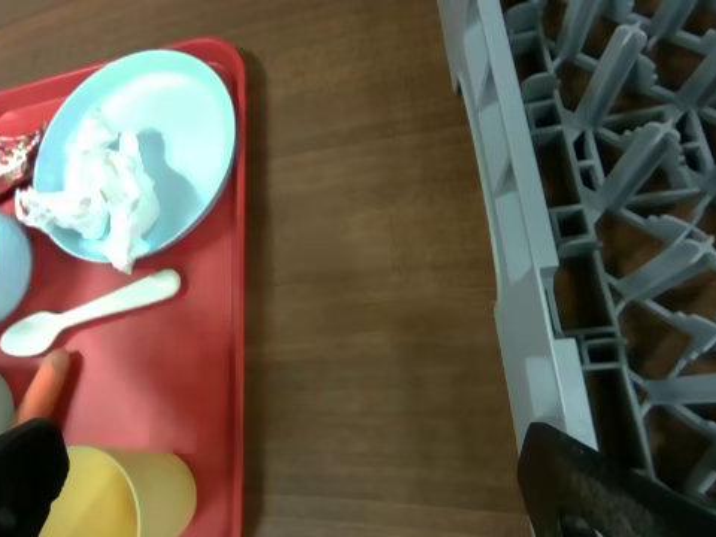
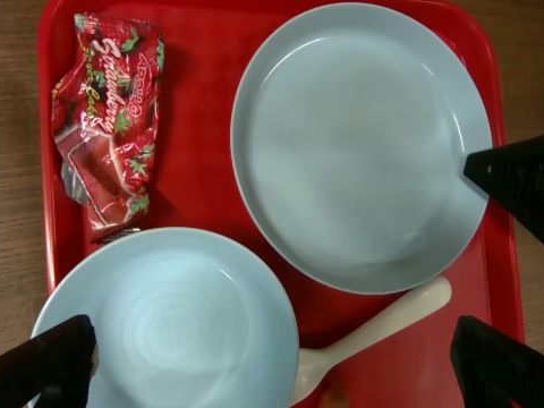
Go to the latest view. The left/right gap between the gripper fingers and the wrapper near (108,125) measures 9cm to the left.
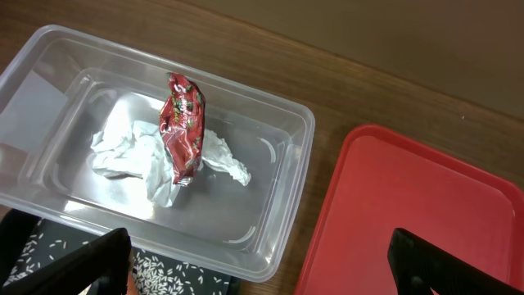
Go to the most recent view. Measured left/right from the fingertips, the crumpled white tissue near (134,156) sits 16cm to the left.
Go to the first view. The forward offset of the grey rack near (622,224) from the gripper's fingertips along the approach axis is 19cm.
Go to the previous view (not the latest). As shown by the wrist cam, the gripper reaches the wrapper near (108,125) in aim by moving up.
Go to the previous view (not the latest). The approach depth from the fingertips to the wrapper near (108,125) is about 13cm.
